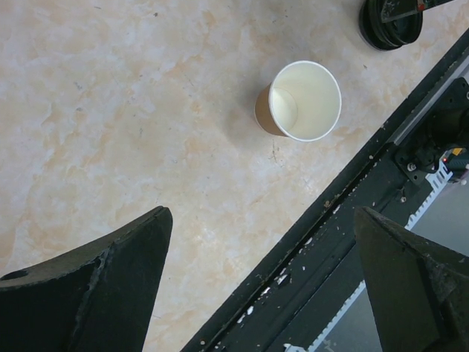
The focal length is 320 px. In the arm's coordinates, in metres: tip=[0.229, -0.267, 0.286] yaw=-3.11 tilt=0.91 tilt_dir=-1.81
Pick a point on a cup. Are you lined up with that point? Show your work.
Cup: pixel (299, 102)
Where the gripper would land, going straight down: (191, 188)
Gap right in the picture ~ 0.141 m
Gap up in the picture ~ 0.116 m
Picture right, in the arm's axes = (cos(yaw), sin(yaw)) = (cos(-3.11), sin(-3.11)) = (-1.000, -0.032)
Picture up, in the arm's axes = (-sin(yaw), cos(yaw)) = (0.032, -1.000)
Move = gap right * picture right + gap up * picture up = 0.141 * (-1.000, -0.032) + 0.116 * (0.032, -1.000) = (-0.137, -0.121) m
New position = tip + move = (0.229, -0.267) + (-0.137, -0.121) = (0.092, -0.388) m
Length of the move = sqrt((-0.137)**2 + (-0.121)**2) = 0.183 m
Lined up (within 0.02 m)? 0.183 >= 0.02, so no
